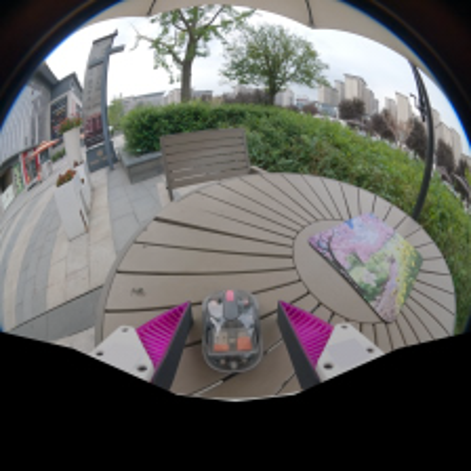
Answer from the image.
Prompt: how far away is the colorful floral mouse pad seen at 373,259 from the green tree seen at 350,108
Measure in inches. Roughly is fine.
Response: 241

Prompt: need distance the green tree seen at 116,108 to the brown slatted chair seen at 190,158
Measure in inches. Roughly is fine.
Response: 178

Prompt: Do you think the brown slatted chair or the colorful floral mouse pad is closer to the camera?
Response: colorful floral mouse pad

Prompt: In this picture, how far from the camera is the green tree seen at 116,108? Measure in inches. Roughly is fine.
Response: 119

